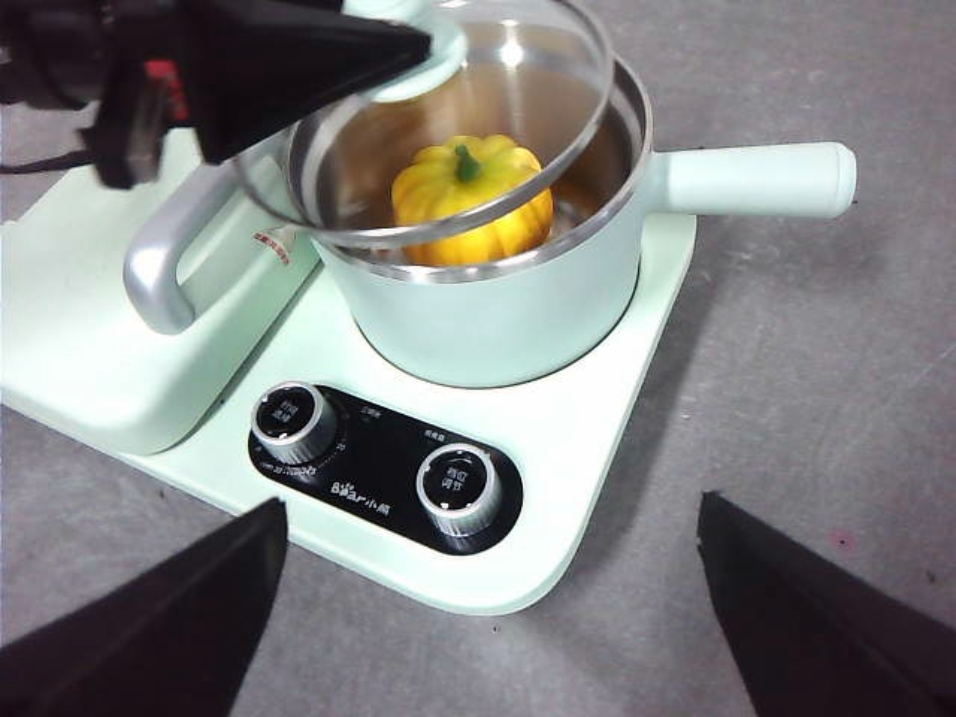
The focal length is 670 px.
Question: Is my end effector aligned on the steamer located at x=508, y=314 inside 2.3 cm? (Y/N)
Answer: Y

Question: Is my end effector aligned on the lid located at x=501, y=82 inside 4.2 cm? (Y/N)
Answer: N

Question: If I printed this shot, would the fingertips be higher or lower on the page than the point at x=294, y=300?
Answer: The fingertips are lower in the shot.

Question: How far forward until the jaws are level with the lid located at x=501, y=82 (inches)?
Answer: Still 9.7 in.

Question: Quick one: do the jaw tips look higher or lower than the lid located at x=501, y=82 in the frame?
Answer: In the frame, the jaw tips appear lower than the lid located at x=501, y=82.

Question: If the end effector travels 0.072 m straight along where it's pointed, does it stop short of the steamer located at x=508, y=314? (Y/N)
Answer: Y

